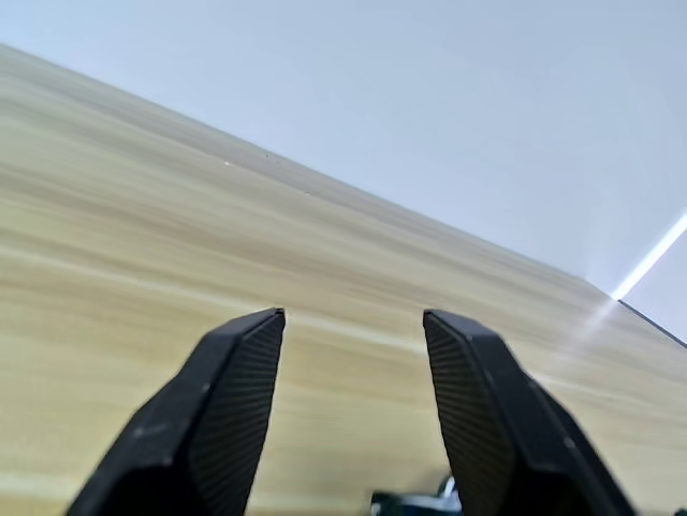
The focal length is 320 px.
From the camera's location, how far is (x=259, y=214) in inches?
13.74

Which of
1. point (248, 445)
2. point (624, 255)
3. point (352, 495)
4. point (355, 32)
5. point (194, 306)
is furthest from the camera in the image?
point (624, 255)

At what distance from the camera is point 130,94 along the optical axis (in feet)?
1.556

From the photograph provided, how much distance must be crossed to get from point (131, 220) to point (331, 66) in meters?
0.402

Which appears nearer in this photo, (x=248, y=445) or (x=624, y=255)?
(x=248, y=445)

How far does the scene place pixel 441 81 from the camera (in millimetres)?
524

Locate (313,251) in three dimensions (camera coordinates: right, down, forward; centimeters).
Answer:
(-3.6, -3.0, 33.3)

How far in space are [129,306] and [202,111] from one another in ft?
1.436

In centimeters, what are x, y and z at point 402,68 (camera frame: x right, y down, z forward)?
(8.3, -33.1, 50.9)

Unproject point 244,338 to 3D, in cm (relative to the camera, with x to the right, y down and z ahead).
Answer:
(-2.3, 1.3, 7.3)

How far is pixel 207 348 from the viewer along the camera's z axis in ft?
0.226

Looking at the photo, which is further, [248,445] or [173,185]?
[173,185]

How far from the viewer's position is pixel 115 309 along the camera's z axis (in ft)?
0.566

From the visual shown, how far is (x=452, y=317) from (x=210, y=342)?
0.060 metres

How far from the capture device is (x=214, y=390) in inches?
2.34

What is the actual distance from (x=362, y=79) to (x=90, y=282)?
48.6 cm

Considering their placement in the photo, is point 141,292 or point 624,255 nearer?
point 141,292

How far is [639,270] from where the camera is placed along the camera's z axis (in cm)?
78.4

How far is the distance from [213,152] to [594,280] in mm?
868

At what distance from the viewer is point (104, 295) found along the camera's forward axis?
0.177 m

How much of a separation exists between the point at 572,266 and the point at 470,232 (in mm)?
281

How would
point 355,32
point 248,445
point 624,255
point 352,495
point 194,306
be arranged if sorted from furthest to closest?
point 624,255 > point 355,32 > point 194,306 > point 352,495 > point 248,445

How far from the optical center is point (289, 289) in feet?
0.847
